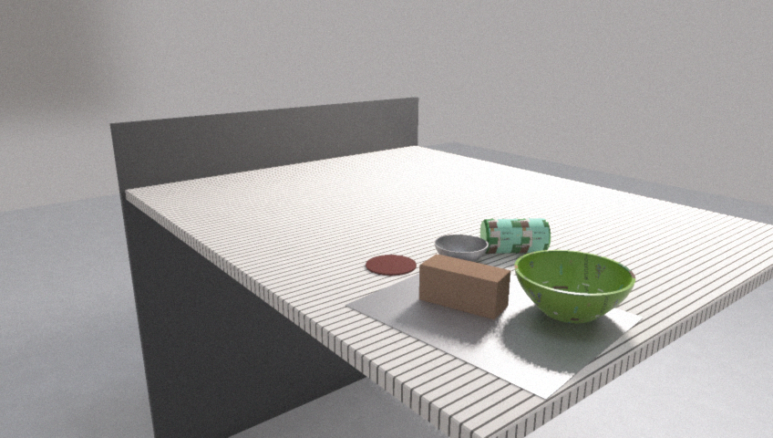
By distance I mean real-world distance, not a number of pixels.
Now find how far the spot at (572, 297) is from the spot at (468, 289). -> 15.1 cm
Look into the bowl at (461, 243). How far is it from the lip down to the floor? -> 3.3 cm
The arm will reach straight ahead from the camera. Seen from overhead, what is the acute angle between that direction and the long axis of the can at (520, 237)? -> 87 degrees
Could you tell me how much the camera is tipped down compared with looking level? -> 18 degrees
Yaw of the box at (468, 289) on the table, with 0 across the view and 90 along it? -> 32 degrees
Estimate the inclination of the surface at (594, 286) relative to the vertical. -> 41 degrees
